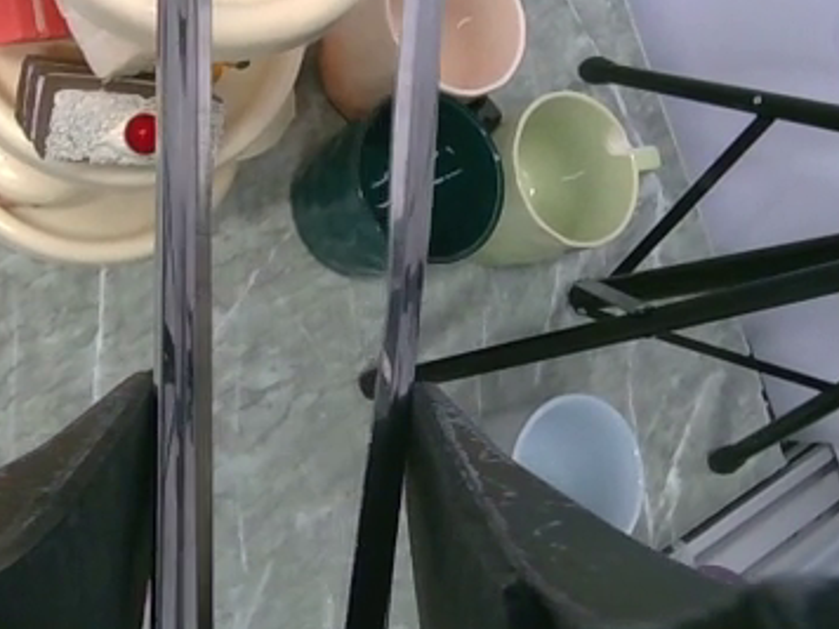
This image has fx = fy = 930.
### With image rows numbered from the top starting at zero, is the row number of the pink mug at [481, 12] larger than that of the light green mug at [576, 170]?
A. yes
B. no
B

### To nudge the light green mug at [576, 170] with the gripper, which way should the gripper head, right or left, from the camera's view?
A. right
B. left
A

### A gripper heading camera-right to come level with the light green mug at [576, 170] halts here. Which error is this, overshot or stopped short?
A. stopped short
B. overshot
A

### If y increases upward from the bottom of the image, is the y of the light green mug at [576, 170] minus the y of the pink mug at [481, 12] positive or negative?
A. positive
B. negative
B

### Suppose an object were set at the exact midpoint of the pink mug at [481, 12] and the dark green mug at [340, 189]. Would it show up right of the pink mug at [481, 12] in the image?
A. yes
B. no
B

### An arrow in the image starts at the pink mug at [481, 12] and ends at the dark green mug at [340, 189]. Ignoring vertical movement, which way does it point, left or right?
A. left
B. right
A

